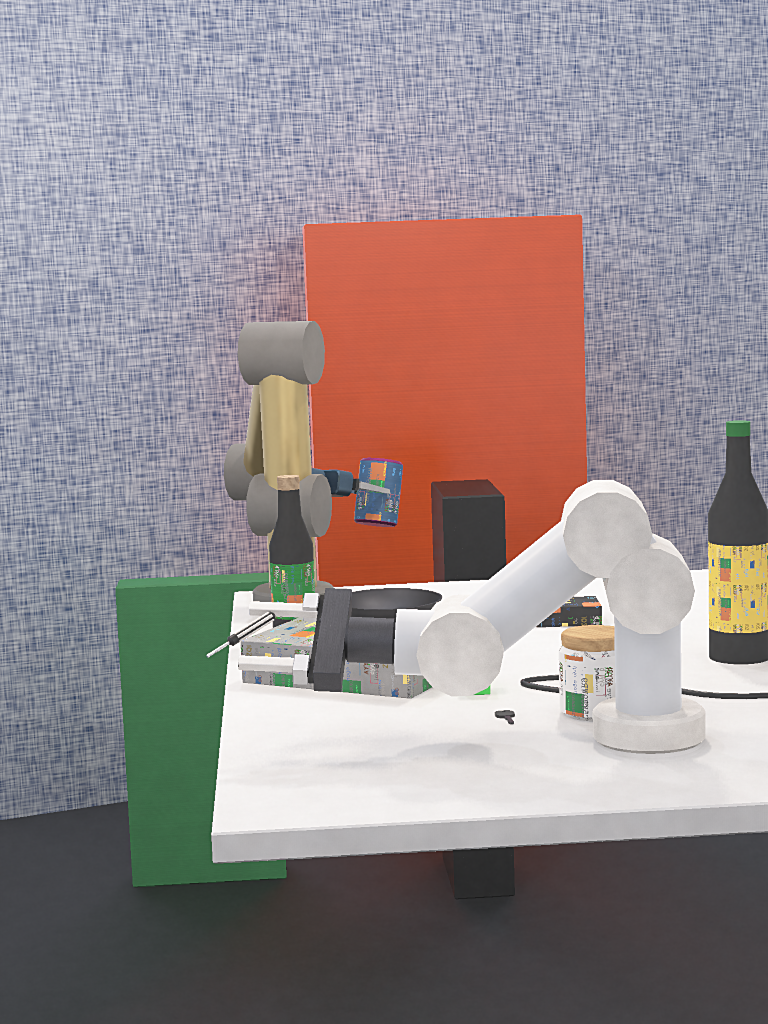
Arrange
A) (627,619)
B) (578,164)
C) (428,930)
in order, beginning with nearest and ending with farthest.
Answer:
(627,619) < (428,930) < (578,164)

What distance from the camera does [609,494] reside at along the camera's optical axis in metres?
1.80

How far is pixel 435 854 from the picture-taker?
420.3 centimetres

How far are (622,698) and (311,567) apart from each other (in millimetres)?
639

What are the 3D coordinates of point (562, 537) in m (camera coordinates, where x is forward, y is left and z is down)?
(1.832, -0.186, 0.027)

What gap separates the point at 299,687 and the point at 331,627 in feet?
0.95

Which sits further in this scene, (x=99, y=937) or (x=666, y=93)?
(x=666, y=93)

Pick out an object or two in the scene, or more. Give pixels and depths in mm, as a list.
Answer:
- bowl [391, 601]: 2595 mm
- bottle [738, 559]: 2178 mm

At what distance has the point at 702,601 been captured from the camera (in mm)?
2589

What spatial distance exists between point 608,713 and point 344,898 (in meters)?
2.20

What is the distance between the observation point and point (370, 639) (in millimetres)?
1866

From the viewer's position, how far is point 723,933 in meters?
3.66

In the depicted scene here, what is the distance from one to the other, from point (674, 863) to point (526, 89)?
2163 millimetres

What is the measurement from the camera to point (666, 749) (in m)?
1.82

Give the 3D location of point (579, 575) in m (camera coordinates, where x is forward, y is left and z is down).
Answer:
(1.831, -0.204, 0.066)

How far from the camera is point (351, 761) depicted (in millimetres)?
1839

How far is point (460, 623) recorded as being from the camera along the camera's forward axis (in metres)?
1.83

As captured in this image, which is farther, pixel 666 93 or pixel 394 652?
pixel 666 93
